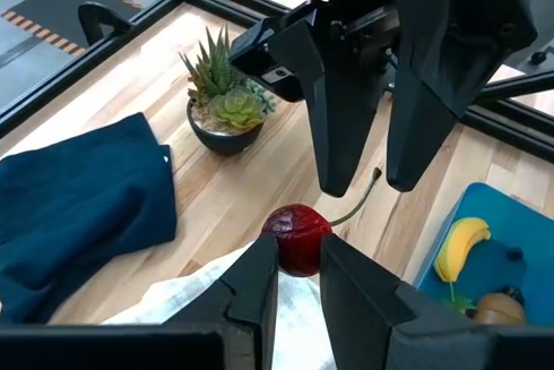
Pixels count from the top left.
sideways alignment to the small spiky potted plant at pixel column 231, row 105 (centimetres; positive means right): -6
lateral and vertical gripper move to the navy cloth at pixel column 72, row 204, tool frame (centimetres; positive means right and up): [-25, -11]
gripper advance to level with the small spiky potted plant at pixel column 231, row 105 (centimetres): 36
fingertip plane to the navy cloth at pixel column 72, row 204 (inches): 12
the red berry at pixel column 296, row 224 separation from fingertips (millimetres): 9
